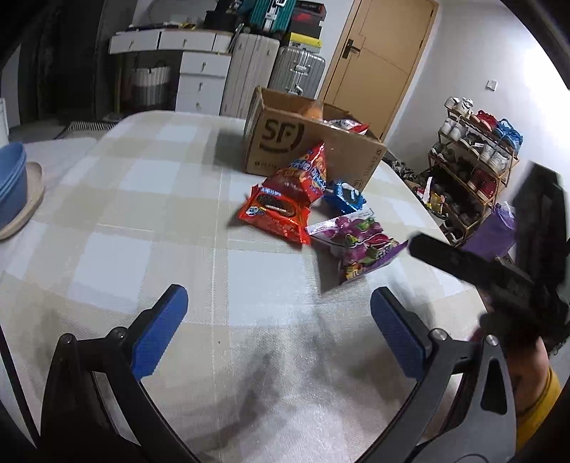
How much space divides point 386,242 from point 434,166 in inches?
83.83

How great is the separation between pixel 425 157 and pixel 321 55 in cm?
157.3

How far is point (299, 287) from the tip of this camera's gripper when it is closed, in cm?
9.9

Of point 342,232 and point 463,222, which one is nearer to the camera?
point 342,232

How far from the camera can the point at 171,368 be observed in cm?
12.9

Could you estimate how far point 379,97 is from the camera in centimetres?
214.8

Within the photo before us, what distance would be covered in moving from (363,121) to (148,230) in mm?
2779

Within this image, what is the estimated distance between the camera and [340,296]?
227 millimetres

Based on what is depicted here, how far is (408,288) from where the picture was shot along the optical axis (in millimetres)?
260

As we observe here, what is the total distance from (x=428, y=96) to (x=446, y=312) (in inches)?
106.93

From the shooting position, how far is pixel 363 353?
0.180 meters

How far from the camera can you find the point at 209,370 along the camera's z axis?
0.138 metres

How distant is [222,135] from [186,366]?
1.435 ft

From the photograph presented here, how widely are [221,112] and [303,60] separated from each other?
2.644 ft

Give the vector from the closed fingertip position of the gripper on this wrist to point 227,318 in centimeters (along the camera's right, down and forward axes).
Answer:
(-4.7, 4.9, 4.6)

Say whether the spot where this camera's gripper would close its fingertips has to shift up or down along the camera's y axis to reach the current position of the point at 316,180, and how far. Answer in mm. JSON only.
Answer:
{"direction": "up", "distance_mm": 97}

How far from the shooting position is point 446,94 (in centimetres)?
156.5

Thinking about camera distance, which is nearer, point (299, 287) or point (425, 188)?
point (299, 287)

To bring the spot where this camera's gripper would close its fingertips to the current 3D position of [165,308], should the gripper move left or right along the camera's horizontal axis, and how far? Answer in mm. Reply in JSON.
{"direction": "left", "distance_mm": 50}

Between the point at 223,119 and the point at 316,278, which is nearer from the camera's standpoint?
the point at 316,278

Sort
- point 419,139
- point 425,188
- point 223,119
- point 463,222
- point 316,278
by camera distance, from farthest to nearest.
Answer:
point 419,139 > point 463,222 > point 425,188 > point 223,119 > point 316,278

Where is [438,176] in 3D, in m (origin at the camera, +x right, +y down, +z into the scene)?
(1.500, -0.457, 1.660)

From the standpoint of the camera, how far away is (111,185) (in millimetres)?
248

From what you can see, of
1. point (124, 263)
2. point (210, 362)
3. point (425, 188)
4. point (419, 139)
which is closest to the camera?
point (210, 362)

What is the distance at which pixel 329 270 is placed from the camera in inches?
9.87

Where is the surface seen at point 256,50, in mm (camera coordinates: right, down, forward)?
(-185, -1327, 1280)

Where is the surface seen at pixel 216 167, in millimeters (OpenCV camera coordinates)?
(-106, -95, 346)
